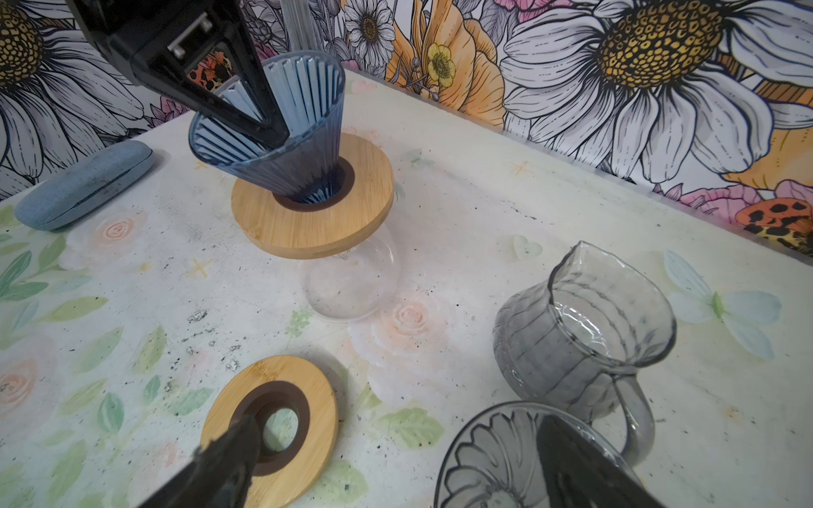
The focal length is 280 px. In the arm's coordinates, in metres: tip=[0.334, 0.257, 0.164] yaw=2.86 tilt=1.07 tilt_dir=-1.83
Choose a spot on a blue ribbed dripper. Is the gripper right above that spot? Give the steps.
Blue ribbed dripper: pixel (297, 170)
Where the gripper would land: (402, 459)
Offset right in the picture ~ -0.059 m
Offset up in the picture ~ 0.131 m
Picture right, in the arm's axes = (cos(yaw), sin(yaw)) = (cos(2.86), sin(2.86)) = (-0.961, 0.278)
Picture up, in the arm's axes = (-sin(yaw), cos(yaw)) = (-0.278, -0.961)
Move = offset right * picture right + offset up * picture up = -0.059 * (-0.961, 0.278) + 0.131 * (-0.278, -0.961) = (0.020, -0.142) m
New position = tip + move = (0.334, 0.257) + (0.020, -0.142) = (0.354, 0.115) m
Distance to move = sqrt(0.020**2 + (-0.142)**2) = 0.143 m
Lined up (within 0.02 m)? 0.143 >= 0.02, so no
